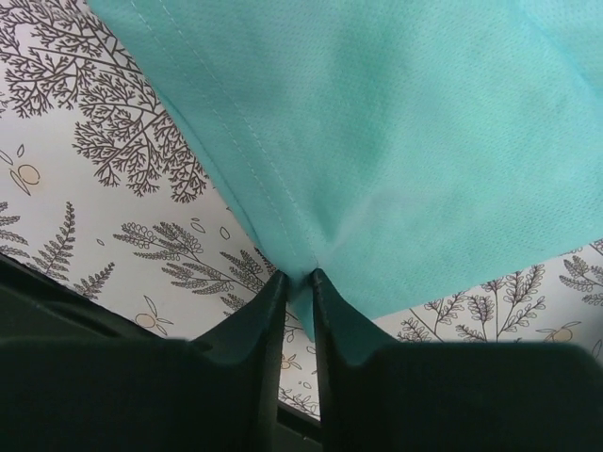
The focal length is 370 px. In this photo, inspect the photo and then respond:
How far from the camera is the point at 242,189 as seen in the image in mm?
132

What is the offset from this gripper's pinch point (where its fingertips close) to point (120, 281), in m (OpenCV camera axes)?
(-0.074, 0.002, 0.003)

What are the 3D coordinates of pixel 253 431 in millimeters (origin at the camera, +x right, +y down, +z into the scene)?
(-9, 36, 66)

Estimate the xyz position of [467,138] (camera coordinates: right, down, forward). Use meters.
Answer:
(0.056, -0.031, 0.124)

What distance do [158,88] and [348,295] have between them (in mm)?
104

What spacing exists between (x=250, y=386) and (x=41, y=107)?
120 millimetres

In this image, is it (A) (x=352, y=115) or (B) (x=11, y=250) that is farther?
(B) (x=11, y=250)

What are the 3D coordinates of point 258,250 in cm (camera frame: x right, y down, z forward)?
(-1.7, 0.8, 14.7)

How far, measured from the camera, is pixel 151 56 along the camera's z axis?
111mm

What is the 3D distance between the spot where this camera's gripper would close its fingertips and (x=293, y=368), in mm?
55

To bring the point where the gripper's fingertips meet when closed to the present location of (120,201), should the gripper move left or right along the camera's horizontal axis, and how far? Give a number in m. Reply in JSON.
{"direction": "left", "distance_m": 0.066}

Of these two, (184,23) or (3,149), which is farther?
(3,149)

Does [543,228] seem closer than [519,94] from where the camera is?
No

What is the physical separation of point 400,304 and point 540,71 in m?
0.098

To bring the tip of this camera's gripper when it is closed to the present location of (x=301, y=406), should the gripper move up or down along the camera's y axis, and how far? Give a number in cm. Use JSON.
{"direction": "down", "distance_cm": 7.1}

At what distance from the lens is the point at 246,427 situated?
6.3 centimetres

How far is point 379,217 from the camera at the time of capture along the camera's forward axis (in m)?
0.138

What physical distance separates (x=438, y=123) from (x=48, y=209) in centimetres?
14.3

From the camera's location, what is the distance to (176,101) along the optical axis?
4.63 inches

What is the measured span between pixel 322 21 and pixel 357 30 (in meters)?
0.011

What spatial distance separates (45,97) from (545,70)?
6.29 inches

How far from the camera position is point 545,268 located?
0.153 metres

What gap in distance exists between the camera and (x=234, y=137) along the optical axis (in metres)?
0.124

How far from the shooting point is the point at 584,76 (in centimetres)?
11.6

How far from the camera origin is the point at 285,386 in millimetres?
183
